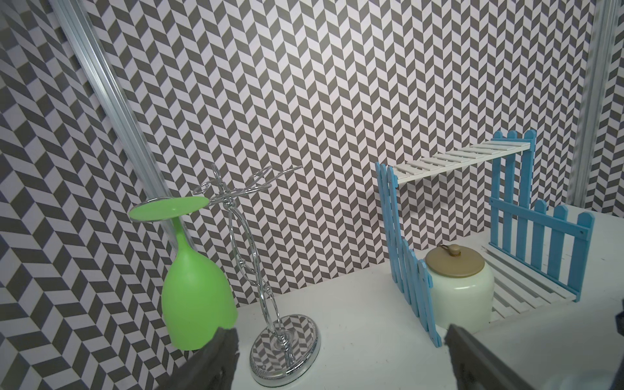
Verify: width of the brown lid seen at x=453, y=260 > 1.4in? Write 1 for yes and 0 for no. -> 1
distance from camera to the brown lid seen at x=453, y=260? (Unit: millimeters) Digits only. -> 398
